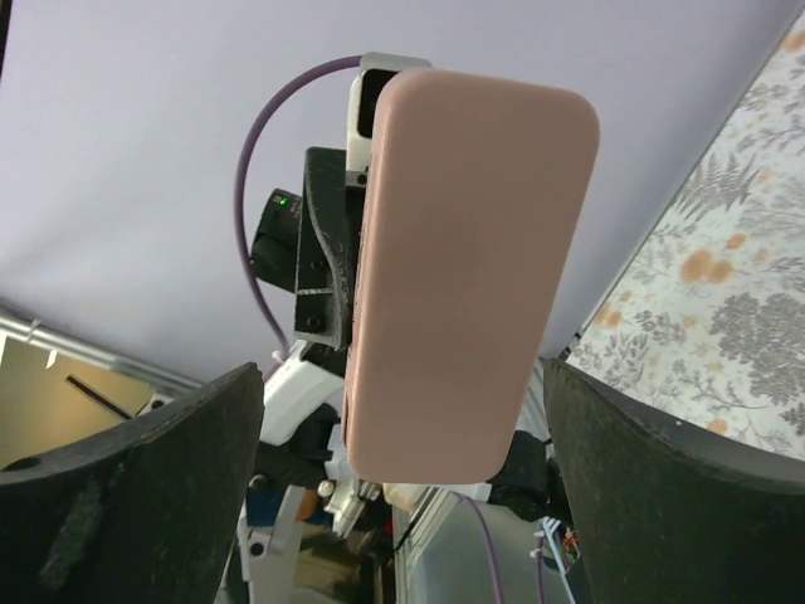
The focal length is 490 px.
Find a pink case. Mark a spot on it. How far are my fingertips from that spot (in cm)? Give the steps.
Where the fingertips would meet: pixel (401, 371), depth: about 14.9 cm
Pink case: pixel (482, 166), depth: about 14.6 cm
Ahead = object depth - fingertip depth = 14.6 - 14.9 = -0.3 cm
Right of the fingertips: about 2.4 cm
Down from the fingertips: about -6.1 cm
Distance = sqrt(ahead^2 + right^2 + down^2) = sqrt((-0.3)^2 + 2.4^2 + (-6.1)^2) = 6.6 cm
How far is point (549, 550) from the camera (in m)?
0.653
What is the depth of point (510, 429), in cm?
19.1
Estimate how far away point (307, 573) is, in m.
2.575
